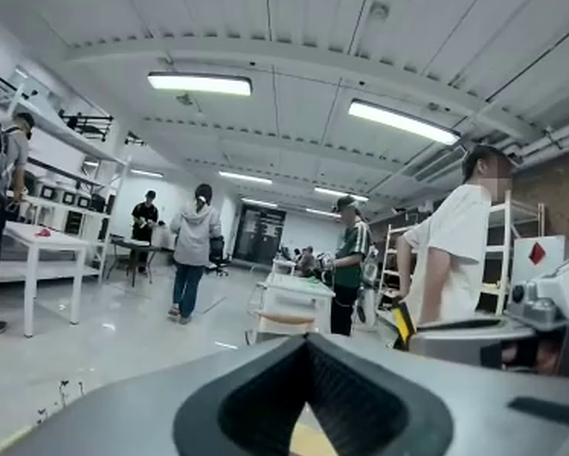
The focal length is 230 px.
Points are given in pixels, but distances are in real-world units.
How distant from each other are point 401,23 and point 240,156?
363.4cm

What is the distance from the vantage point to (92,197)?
110.45 inches

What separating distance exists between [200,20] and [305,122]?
6.360 feet

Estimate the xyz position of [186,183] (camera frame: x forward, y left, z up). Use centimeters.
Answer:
(457.1, 203.9, 91.3)

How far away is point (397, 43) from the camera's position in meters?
1.52

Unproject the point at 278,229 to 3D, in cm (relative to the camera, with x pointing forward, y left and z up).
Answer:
(477.7, 12.8, -3.2)

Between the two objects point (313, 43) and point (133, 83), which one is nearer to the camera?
point (313, 43)

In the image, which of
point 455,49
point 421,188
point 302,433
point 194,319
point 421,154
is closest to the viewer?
point 302,433

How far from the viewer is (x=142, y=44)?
1863mm

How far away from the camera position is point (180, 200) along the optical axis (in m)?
4.54

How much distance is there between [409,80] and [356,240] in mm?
1629

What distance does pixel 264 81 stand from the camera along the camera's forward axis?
244.5cm

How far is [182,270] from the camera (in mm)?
2582

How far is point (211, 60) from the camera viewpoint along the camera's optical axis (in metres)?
2.17

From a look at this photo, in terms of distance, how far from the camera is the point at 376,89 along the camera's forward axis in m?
2.16

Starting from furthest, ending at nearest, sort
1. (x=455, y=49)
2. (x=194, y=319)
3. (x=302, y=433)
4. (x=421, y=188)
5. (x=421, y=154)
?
(x=421, y=188), (x=421, y=154), (x=194, y=319), (x=455, y=49), (x=302, y=433)

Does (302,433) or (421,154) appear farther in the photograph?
(421,154)

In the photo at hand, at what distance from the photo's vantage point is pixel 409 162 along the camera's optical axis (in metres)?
3.54

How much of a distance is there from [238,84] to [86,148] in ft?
8.08

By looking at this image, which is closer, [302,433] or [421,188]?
[302,433]

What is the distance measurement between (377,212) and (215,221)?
369.3 centimetres

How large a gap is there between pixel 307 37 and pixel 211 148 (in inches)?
123.68

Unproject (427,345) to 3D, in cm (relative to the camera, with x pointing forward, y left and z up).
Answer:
(16.8, -12.4, -10.4)
